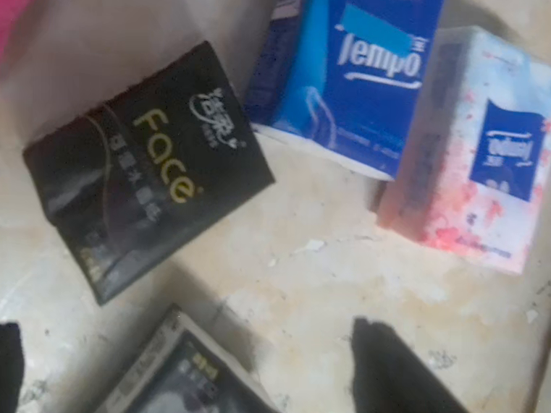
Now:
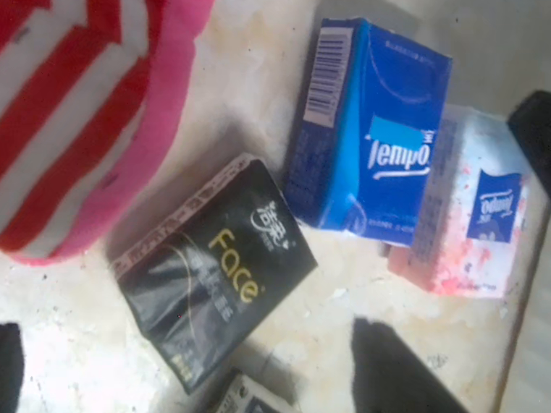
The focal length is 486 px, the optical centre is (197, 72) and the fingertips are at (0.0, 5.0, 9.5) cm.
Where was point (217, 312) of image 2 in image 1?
[139, 205]
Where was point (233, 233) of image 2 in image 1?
[166, 115]
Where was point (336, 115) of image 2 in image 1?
[302, 0]
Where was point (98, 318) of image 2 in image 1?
[11, 210]
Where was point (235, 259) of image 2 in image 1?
[166, 146]
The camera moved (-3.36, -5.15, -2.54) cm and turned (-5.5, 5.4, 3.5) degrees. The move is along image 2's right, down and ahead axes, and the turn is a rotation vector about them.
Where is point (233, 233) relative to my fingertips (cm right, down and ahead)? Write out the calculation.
Same point in image 1: (166, 115)
Lens distortion: small
Corrected for the turn = (166, 115) rotated by (5.5, -5.4, -3.5) degrees = (121, 72)
Parallax in y = 72 - 233 = -161 px
Pixels from centre = 72 - 72 = 0 px
Depth = (focal length × move down - pixels from centre × move ahead) / parallax = (486 × (-5.15) - 0 × (-2.54)) / (-161) = (-2502.9 - 0) / (-161) = -2502.9 / (-161) = 15.5 cm
Right of the camera ≈ 1.2 cm
Down from the camera ≈ 4.8 cm
Offset = (right, down, depth) - fingertips = (1.2, 4.8, 15.5) - (0.0, 5.0, 9.5) = (1.2, -0.2, 6.0) cm
Between the fingers? no
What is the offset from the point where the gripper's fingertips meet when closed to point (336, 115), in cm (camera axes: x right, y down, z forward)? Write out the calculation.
Same point in image 1: (302, 0)
Lens distortion: small
Corrected for the turn = (302, 0) rotated by (5.5, -5.4, -3.5) degrees = (250, -52)
Parallax in y = -52 - 115 = -167 px
Pixels from centre = -52 - 72 = -124 px
Depth = (focal length × move down - pixels from centre × move ahead) / parallax = (486 × (-5.15) - (-124) × (-2.54)) / (-167) = (-2502.9 - 314.96) / (-167) = -2817.86 / (-167) = 16.9 cm
Right of the camera = (x - centre x) × depth / focal length = (336 - 197) × 16.9 / 486 = 4.8 cm
Down from the camera = (y - centre y) × depth / focal length = (115 - 72) × 16.9 / 486 = 1.5 cm
Offset = (right, down, depth) - fingertips = (4.8, 1.5, 16.9) - (0.0, 5.0, 9.5) = (4.8, -3.5, 7.4) cm
Between the fingers? no
